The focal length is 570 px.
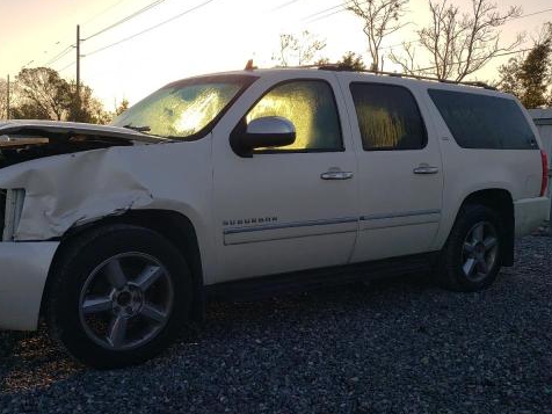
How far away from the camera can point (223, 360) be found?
3.47m

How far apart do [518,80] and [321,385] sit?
3900 cm

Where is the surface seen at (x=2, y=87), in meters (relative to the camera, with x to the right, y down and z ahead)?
(-35.48, -15.53, 73.01)

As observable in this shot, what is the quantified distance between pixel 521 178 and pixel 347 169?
93.0 inches

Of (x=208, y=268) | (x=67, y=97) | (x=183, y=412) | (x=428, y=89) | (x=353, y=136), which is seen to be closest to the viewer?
(x=183, y=412)

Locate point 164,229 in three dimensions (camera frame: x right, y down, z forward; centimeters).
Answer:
(-70, 14, 355)

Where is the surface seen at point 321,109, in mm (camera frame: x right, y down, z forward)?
(333, -714, 4257)

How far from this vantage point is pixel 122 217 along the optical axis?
3.34m

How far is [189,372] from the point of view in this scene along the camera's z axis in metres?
3.25

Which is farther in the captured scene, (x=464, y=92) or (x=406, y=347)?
(x=464, y=92)

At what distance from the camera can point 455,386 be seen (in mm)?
3222

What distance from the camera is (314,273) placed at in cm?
420

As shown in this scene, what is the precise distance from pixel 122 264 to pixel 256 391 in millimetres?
1061

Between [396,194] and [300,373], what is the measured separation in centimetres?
183

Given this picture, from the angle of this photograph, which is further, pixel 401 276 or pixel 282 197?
pixel 401 276

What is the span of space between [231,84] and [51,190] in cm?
158

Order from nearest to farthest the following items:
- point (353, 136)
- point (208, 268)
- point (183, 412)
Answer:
point (183, 412) → point (208, 268) → point (353, 136)

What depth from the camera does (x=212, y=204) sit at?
11.7ft

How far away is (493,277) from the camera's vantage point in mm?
5604

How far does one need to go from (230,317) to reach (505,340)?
1.98m

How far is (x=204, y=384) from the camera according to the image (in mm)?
3106

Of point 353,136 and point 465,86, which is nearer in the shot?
point 353,136

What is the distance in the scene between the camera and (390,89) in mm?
4782
